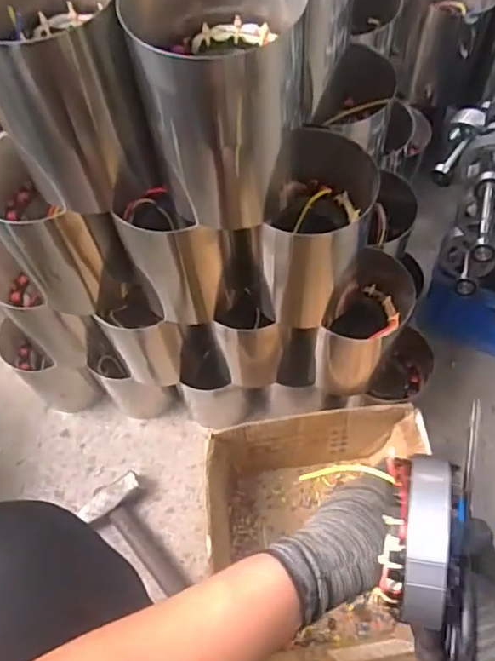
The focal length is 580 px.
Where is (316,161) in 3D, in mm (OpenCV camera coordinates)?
(69, -167, 585)

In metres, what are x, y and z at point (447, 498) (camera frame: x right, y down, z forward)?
(0.130, 0.109, 0.368)

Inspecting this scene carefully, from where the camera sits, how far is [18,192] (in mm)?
594

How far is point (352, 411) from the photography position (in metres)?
0.751

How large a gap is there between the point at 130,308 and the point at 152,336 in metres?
0.053

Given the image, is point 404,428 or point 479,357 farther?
point 479,357

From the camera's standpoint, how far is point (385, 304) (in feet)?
2.281

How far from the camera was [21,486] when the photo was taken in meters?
0.862

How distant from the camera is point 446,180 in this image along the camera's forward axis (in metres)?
0.852

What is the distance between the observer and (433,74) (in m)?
0.970

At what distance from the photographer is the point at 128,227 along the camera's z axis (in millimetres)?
513

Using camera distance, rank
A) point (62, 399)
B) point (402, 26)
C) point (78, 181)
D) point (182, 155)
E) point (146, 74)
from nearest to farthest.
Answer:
point (146, 74) → point (182, 155) → point (78, 181) → point (62, 399) → point (402, 26)

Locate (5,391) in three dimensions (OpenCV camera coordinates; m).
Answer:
(-0.389, 0.098, 0.926)

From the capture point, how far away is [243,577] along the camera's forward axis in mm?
362

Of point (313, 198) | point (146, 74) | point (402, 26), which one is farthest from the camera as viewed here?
point (402, 26)

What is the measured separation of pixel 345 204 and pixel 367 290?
17.0 cm

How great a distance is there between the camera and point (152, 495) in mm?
850

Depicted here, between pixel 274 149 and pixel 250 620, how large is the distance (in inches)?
13.37

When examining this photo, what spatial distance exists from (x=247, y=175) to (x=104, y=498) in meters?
0.544

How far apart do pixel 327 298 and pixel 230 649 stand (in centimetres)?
36.6

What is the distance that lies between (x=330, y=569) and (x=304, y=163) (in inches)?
15.49

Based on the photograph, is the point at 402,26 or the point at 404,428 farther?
the point at 402,26
